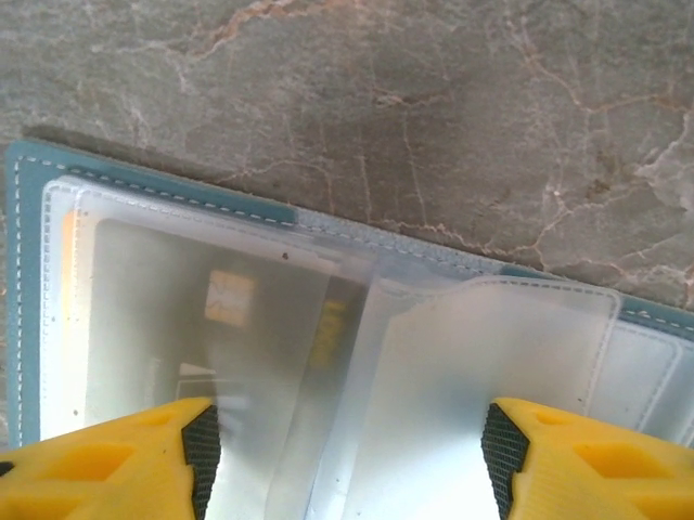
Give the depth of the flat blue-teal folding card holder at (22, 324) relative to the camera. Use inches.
It's about 3.6 in away.
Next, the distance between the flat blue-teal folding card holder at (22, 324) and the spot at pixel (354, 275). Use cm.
Roughly 7.4 cm.
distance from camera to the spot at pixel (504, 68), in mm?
75 mm.
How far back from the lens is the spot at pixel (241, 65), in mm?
I'd estimate 78 mm.
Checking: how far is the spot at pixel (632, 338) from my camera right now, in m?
Estimated at 0.087 m.
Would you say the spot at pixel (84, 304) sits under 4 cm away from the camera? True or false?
False.
